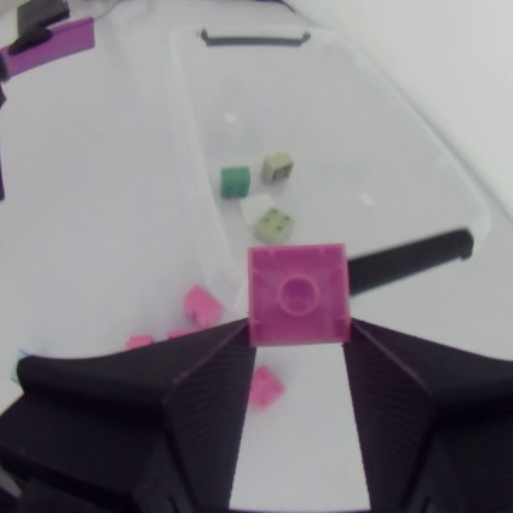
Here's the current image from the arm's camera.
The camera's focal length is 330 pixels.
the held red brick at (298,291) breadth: 1.2in
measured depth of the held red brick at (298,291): 3.8in
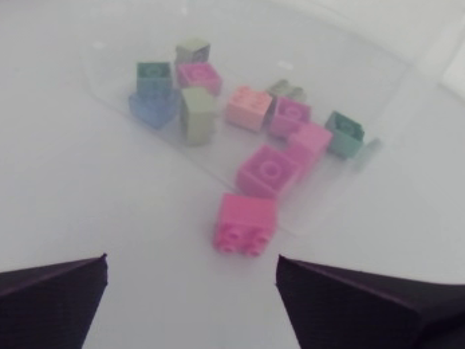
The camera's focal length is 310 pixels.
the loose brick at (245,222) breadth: 1.3in
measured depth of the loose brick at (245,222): 6.4in
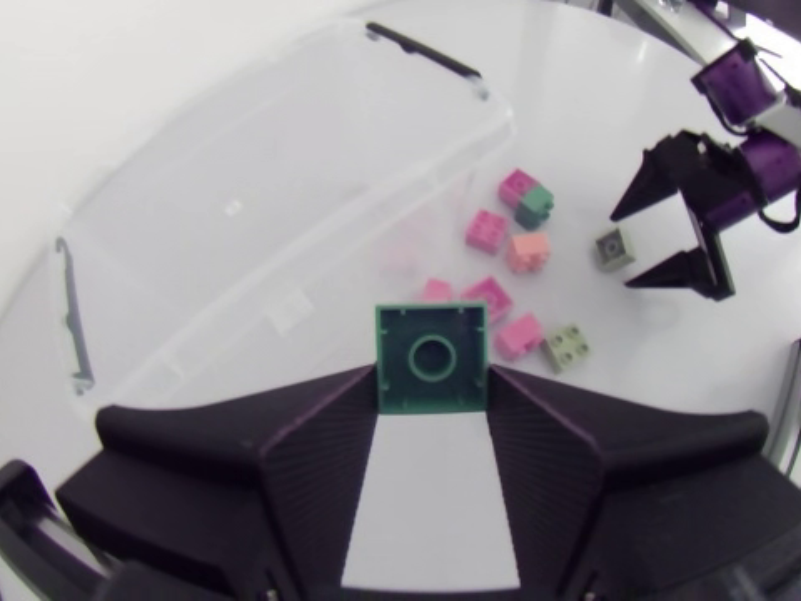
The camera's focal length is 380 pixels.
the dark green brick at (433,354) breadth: 1.2in
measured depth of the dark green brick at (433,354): 4.1in
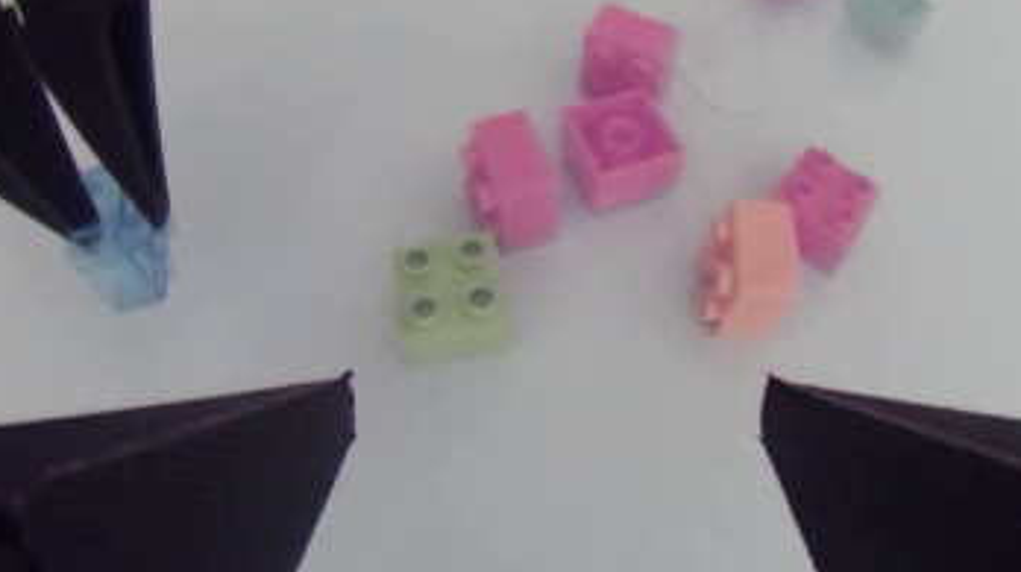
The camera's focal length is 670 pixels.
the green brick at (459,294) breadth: 1.1in
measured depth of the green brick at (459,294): 7.3in
